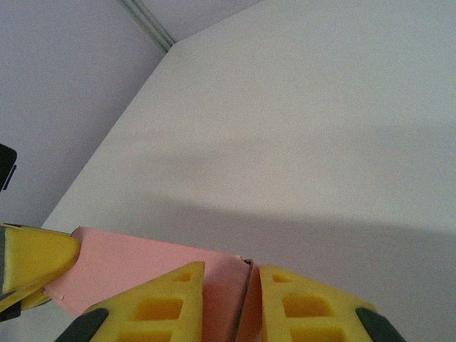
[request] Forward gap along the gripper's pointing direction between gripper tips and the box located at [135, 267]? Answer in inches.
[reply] Approx. 0.5 in.
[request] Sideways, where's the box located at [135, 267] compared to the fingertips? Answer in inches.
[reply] 1.5 in to the left.
